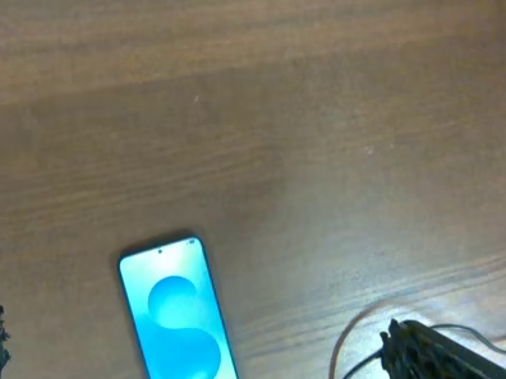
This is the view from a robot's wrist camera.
lateral move to align with the phone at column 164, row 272	left by 32 millimeters
the phone depth along approach from the jaw tips	214 millimeters
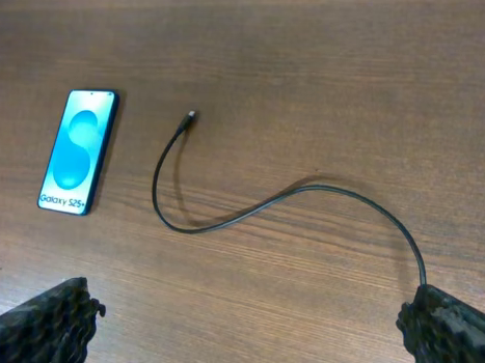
lateral move to align with the phone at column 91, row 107	left by 208 millimeters
the phone depth along approach from the jaw tips	351 millimeters
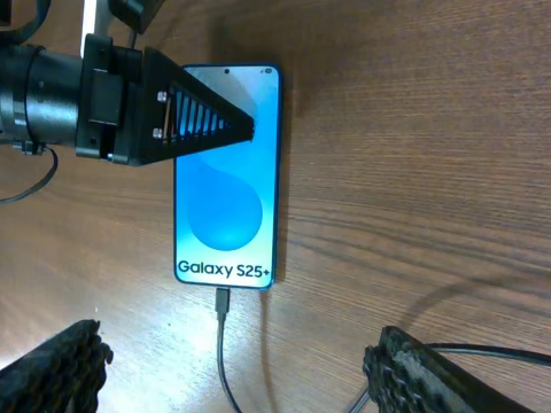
lateral move to align with the phone	left by 11 millimeters
the phone depth along approach from the jaw tips	184 millimeters
